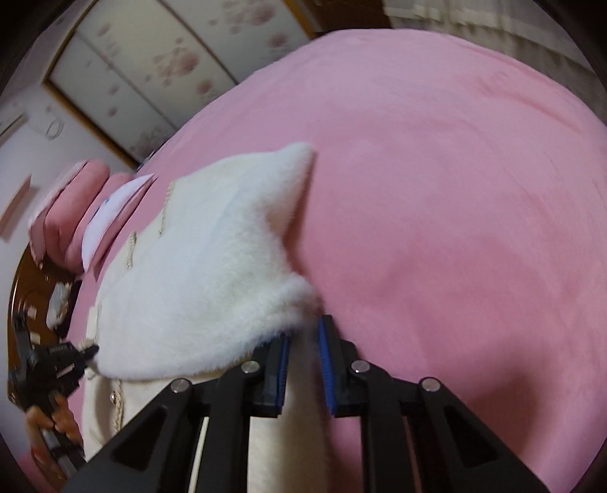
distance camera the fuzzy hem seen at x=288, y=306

10.9 cm

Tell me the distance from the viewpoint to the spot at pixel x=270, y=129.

26.6 cm

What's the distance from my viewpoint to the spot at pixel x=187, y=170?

39.1 cm

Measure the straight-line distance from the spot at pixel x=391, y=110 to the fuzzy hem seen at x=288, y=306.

18.8 cm

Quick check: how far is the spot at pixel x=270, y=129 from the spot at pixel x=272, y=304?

25.0 cm

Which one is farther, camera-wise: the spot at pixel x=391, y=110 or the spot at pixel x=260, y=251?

the spot at pixel x=391, y=110

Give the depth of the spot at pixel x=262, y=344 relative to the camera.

9.9 cm

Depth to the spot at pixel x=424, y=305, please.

9.2 cm

